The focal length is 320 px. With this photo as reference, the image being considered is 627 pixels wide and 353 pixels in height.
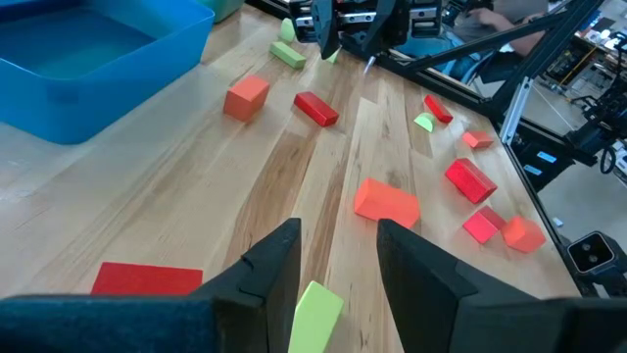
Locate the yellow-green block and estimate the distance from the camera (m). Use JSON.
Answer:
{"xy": [315, 313], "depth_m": 0.223}

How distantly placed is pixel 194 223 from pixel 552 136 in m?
0.838

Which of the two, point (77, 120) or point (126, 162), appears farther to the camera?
point (126, 162)

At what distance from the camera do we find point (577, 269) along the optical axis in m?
0.394

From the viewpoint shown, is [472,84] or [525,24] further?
[472,84]

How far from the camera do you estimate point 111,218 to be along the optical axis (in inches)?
9.27

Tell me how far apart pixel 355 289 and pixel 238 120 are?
232 millimetres

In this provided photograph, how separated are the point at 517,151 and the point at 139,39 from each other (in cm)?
81.7

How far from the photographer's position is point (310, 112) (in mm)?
437

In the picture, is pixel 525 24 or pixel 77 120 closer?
pixel 77 120

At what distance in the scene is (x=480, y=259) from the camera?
0.357m

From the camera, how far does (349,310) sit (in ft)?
0.835

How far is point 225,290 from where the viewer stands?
0.060 meters

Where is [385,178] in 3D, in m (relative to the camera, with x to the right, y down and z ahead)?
(0.088, -0.001, 0.401)

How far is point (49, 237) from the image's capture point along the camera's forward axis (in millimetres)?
211

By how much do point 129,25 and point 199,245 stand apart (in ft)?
1.173

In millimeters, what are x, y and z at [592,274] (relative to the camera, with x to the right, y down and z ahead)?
(333, 114, 378)

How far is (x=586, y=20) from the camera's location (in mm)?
591
